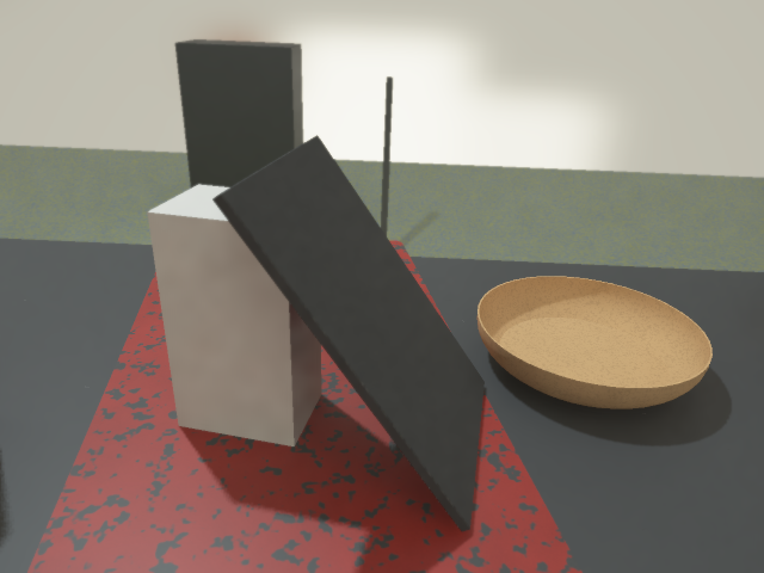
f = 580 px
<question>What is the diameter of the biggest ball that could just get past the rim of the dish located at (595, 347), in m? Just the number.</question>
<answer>0.133</answer>
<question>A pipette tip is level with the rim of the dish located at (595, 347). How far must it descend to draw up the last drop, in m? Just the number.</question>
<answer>0.025</answer>
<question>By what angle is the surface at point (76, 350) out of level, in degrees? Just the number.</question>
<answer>0</answer>
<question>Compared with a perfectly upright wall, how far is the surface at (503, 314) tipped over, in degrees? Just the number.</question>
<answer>45</answer>
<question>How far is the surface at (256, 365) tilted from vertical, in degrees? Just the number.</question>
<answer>0</answer>
